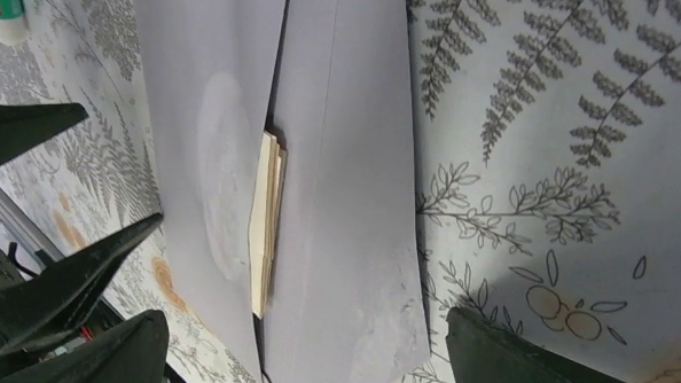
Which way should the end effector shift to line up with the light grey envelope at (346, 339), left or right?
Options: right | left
right
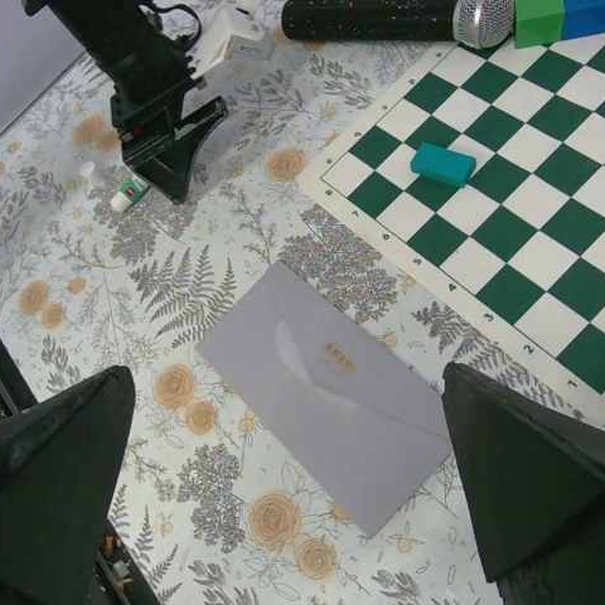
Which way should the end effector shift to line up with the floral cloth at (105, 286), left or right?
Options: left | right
left
